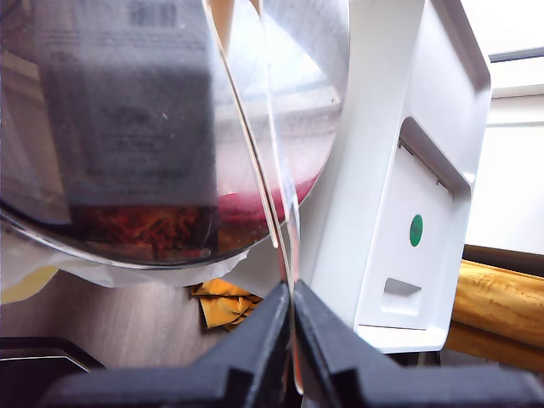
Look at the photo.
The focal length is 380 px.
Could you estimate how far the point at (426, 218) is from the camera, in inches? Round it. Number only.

17

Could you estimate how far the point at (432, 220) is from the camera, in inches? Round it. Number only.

18

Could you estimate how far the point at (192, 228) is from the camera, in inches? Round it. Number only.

8

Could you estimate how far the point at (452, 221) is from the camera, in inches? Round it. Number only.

19

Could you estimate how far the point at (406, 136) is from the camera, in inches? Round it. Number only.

15

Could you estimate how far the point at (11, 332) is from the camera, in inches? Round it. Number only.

28

